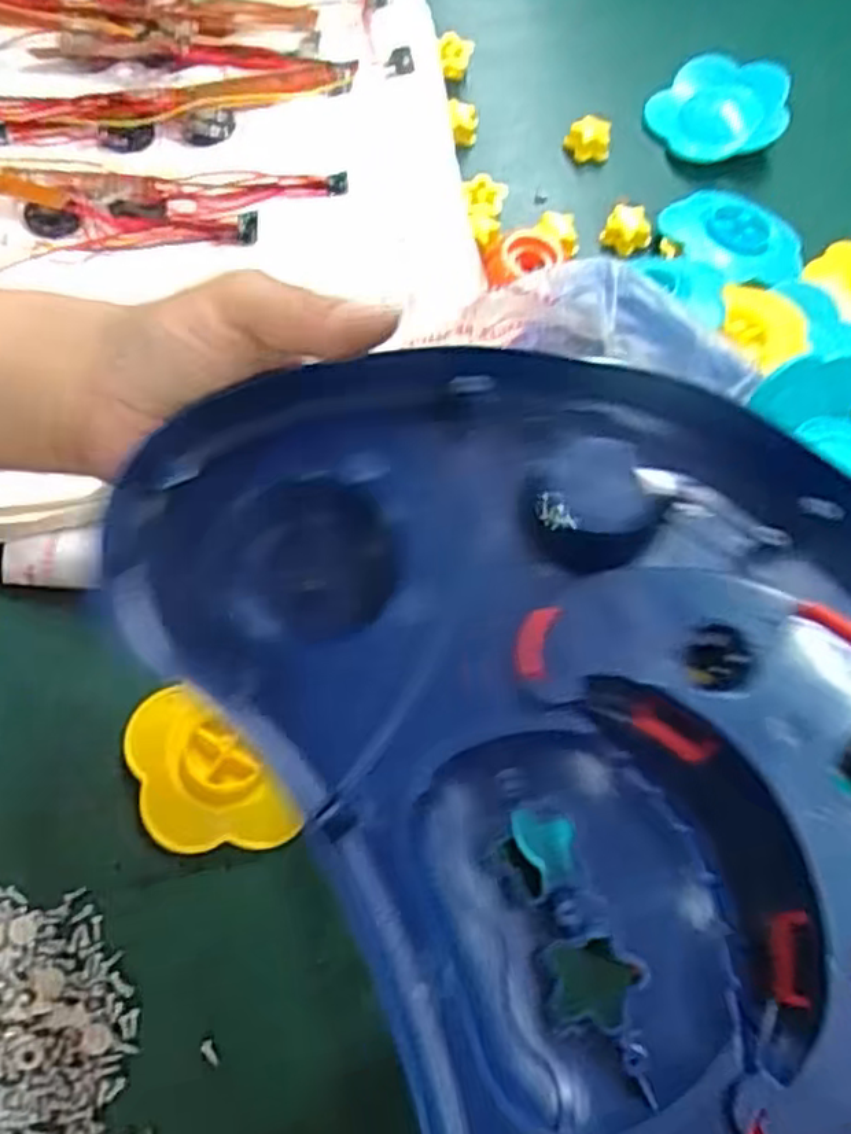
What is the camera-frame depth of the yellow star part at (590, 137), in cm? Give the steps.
Opposite edges: (587, 115), (587, 164)
Physical size across the line of sight: about 2.9 cm
Size in pixels = 164 - 115 = 49 px
Focal length: about 900 px
Distance = focal length * physical size / size in pixels = 900 * 2.9 / 49 = 53.3 cm
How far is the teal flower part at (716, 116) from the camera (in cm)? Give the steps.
Opposite edges: (642, 111), (789, 111)
Physical size across the line of sight: about 8.7 cm
Size in pixels = 789 - 642 = 147 px
Distance = focal length * physical size / size in pixels = 900 * 8.7 / 147 = 53.3 cm
